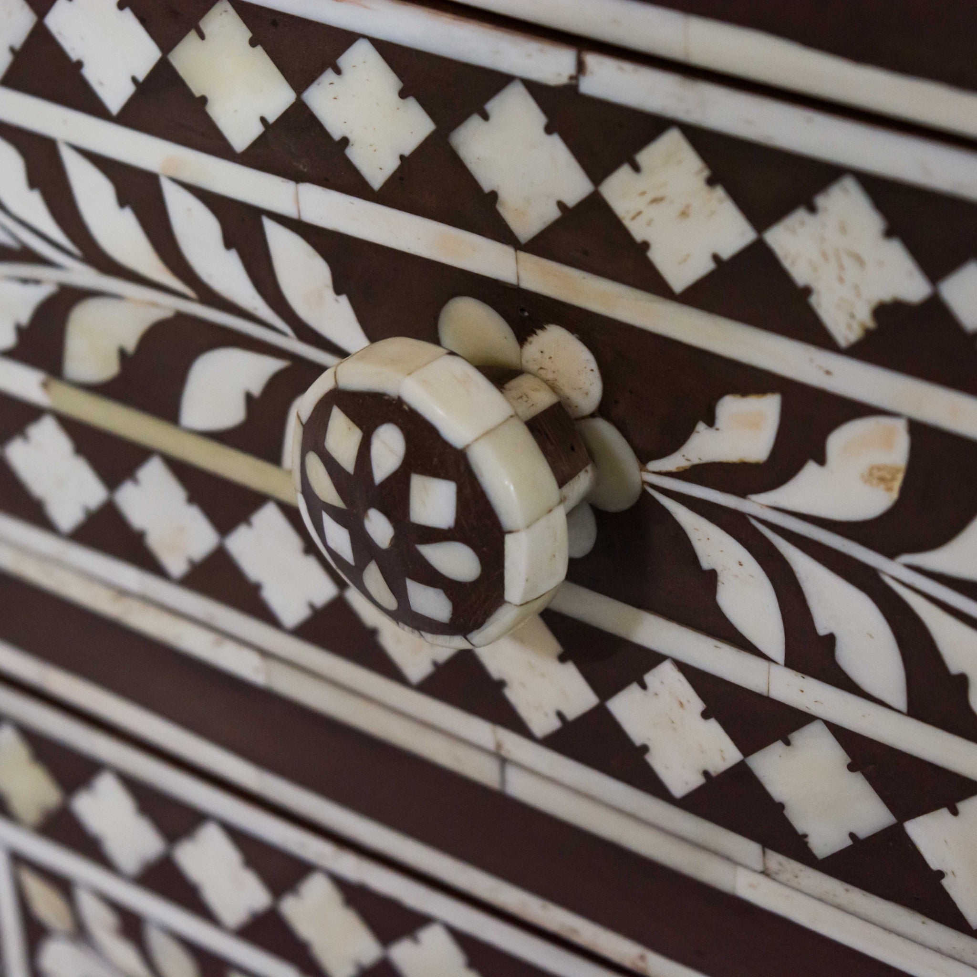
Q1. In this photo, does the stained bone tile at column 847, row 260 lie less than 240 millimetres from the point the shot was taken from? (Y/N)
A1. Y

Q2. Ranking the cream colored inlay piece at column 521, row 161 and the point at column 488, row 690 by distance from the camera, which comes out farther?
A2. point at column 488, row 690

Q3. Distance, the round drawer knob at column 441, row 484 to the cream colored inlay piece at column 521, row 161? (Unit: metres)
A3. 0.038

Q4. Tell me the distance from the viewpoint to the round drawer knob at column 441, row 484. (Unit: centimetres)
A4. 18.1

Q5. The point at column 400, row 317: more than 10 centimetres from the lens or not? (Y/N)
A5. Y

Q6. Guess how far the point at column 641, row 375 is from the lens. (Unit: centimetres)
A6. 19.0

